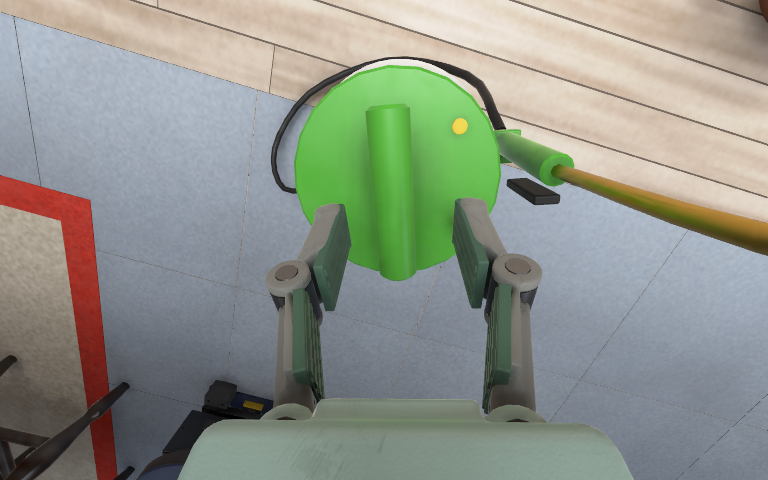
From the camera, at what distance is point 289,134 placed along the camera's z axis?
0.669 metres

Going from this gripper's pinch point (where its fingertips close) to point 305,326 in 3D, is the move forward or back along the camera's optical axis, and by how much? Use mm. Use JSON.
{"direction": "back", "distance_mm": 49}

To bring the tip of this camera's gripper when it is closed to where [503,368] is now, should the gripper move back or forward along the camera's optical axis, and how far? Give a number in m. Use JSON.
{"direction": "back", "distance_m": 0.064}

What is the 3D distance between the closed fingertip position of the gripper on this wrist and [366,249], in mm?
109

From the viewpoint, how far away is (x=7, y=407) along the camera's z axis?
1070 mm

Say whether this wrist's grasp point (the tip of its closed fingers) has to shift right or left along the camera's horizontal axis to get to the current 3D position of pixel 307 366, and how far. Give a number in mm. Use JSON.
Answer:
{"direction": "left", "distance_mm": 27}

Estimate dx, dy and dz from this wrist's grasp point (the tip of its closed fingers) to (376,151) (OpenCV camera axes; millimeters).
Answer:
(-11, -46, 25)

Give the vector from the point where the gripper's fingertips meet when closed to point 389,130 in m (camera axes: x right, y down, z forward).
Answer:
(-0.004, -0.055, 0.018)

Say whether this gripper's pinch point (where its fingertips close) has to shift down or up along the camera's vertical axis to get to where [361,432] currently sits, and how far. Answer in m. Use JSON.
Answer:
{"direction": "down", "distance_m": 0.033}

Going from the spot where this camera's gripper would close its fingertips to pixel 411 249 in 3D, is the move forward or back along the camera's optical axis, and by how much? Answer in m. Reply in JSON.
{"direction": "forward", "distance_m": 0.047}

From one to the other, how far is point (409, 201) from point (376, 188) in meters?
0.020

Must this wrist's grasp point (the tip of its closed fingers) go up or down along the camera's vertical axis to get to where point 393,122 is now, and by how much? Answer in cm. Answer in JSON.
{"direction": "up", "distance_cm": 5.8}

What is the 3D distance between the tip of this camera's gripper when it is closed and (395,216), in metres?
0.037

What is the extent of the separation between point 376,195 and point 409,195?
0.061 feet

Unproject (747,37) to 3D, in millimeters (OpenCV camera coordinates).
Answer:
(663, -370, 558)

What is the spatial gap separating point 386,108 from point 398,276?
0.094m

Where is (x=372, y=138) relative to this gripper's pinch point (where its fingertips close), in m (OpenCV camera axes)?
(-0.013, -0.053, 0.024)

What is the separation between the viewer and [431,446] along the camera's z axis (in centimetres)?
4.8

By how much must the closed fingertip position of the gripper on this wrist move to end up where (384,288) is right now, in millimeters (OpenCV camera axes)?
(-6, 128, 665)

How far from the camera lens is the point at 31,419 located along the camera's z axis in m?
1.087
